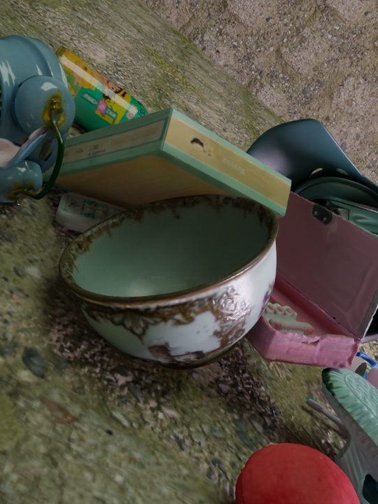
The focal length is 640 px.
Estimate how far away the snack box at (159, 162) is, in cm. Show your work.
Edges: (60, 169), (290, 185)
Physical span ~ 21.1 cm
Span in the image = sqrt((290 - 60)**2 + (185 - 169)**2) = 231 px
Distance from the camera = focal length * physical span / span in the image = 640 * 21.1 / 231 = 58.5 cm
